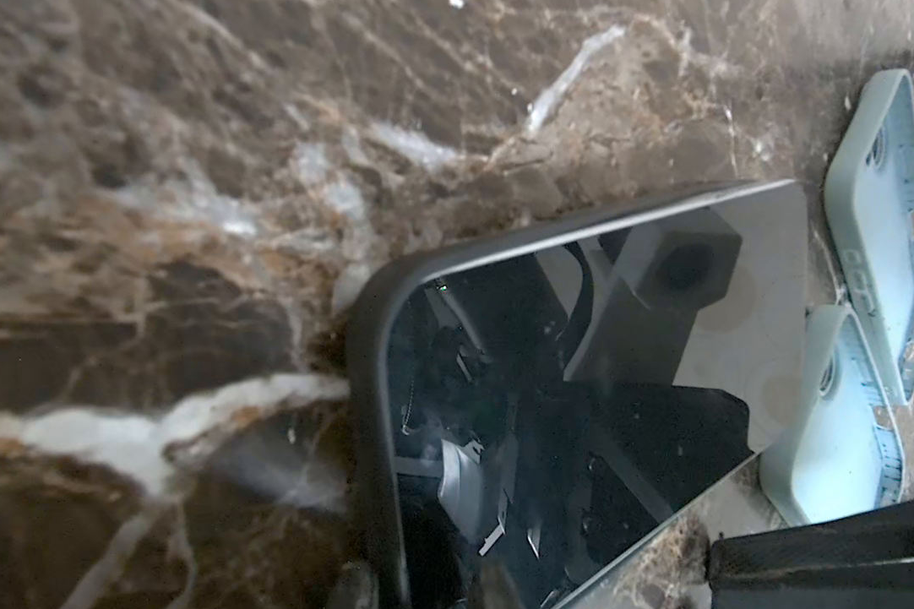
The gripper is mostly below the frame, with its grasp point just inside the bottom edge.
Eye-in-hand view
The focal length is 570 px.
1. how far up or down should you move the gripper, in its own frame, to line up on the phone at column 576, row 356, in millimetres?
It's 24 mm up in the gripper's frame.
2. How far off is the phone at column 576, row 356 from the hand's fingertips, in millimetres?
Around 51 mm to the phone at column 576, row 356.
